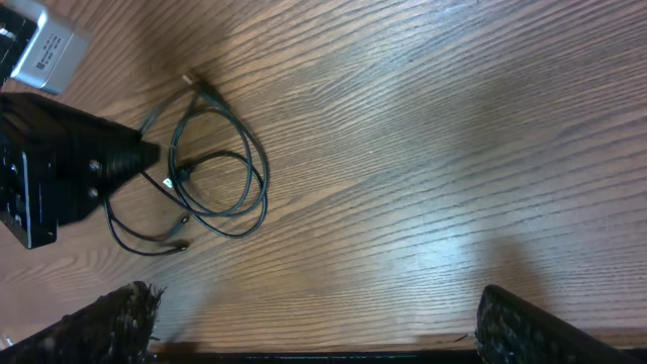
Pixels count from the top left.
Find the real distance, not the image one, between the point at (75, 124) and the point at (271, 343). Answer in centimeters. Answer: 34.9 centimeters
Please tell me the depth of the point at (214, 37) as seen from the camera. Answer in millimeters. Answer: 297 millimeters
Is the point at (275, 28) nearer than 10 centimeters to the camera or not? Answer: No
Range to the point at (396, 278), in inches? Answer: 12.8 inches
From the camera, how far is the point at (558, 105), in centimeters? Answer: 22.5 centimeters
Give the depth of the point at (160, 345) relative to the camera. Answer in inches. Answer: 21.2 inches
